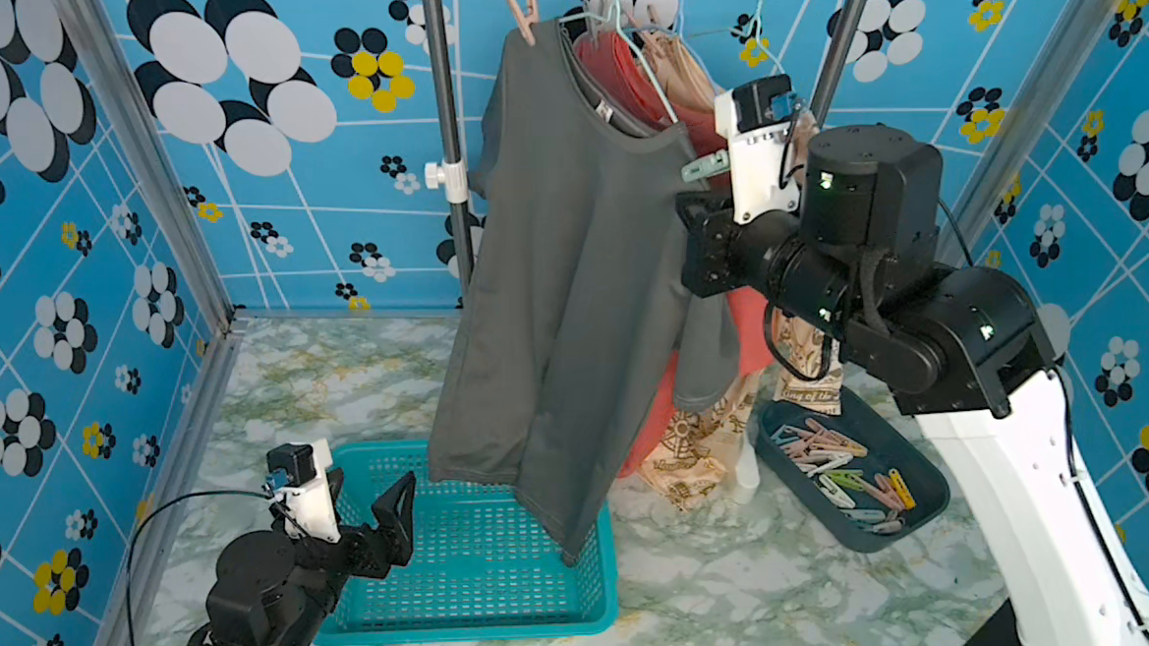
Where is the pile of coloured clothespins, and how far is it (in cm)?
(820, 454), 102.9 cm
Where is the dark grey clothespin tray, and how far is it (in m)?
(828, 463), 1.021 m
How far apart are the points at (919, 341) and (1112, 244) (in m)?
0.681
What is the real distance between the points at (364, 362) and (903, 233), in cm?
90.1
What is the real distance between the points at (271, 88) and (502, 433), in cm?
55.3
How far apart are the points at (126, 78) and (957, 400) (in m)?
1.002
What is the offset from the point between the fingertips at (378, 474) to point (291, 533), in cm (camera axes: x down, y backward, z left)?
4.4, 7.1, 6.6
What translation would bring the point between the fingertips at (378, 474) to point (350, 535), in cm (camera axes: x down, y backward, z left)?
4.0, 10.1, 0.5
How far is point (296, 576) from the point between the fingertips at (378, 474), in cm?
20.4
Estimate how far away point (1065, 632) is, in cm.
41.7
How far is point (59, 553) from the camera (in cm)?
86.2
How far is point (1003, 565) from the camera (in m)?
0.438
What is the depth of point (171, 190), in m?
1.054
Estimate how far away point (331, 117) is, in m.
0.992
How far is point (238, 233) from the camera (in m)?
1.150
